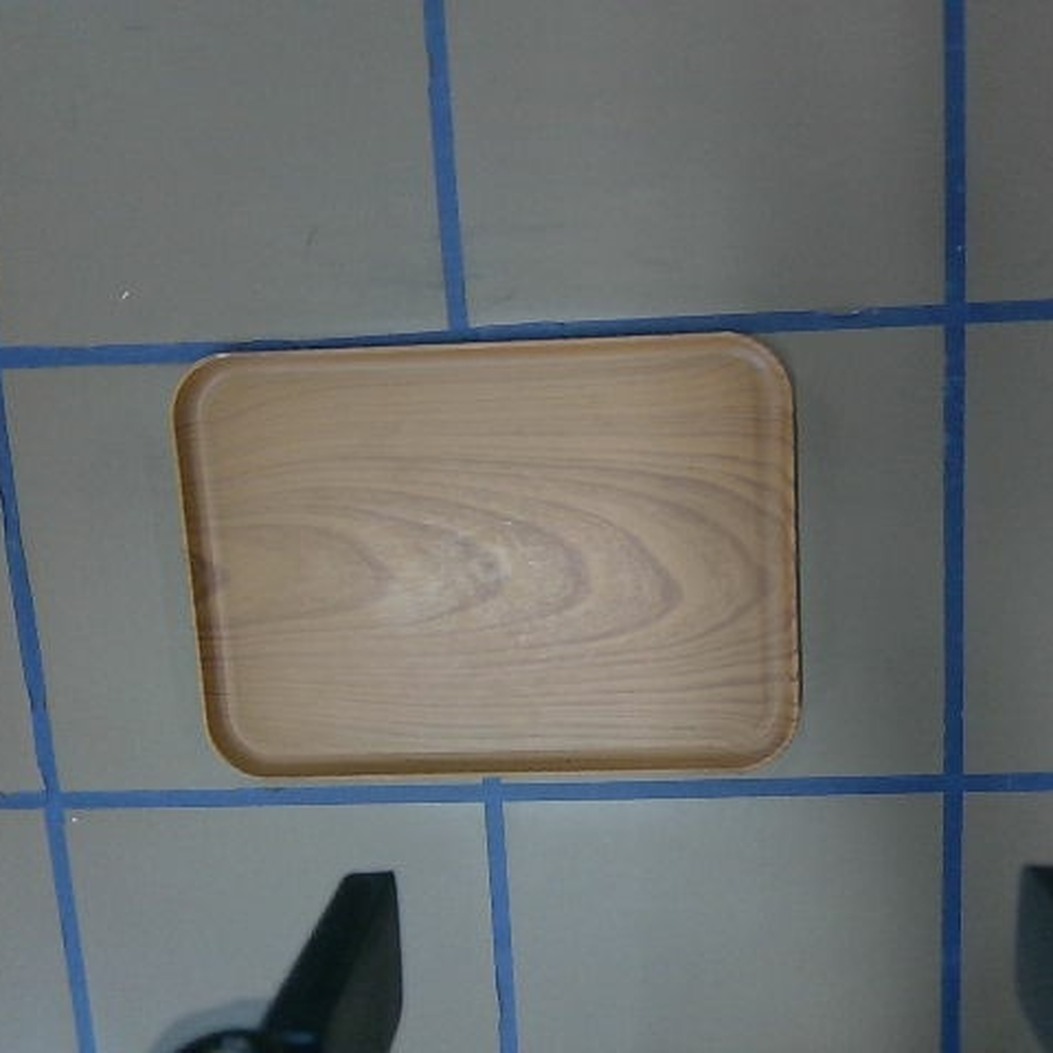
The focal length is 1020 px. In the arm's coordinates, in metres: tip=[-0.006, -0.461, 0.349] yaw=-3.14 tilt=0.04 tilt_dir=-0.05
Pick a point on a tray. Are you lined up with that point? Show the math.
Tray: at (477, 558)
Spot straight below the gripper: (683, 563)
Error right in the image: about -0.106 m
Error up in the image: about 0.004 m
Image right, in the arm's axes = (cos(yaw), sin(yaw)) = (cos(-3.14), sin(-3.14)) = (-1.000, -0.002)
Image up, in the arm's axes = (-sin(yaw), cos(yaw)) = (0.002, -1.000)
Move = error right * image right + error up * image up = -0.106 * (-1.000, -0.002) + 0.004 * (0.002, -1.000) = (0.106, -0.004) m
New position = tip + move = (-0.006, -0.461) + (0.106, -0.004) = (0.100, -0.465) m
Length of the move = sqrt(0.106^2 + (-0.004)^2) = 0.106 m
Lined up (within 0.02 m)? 0.106 >= 0.02, so no
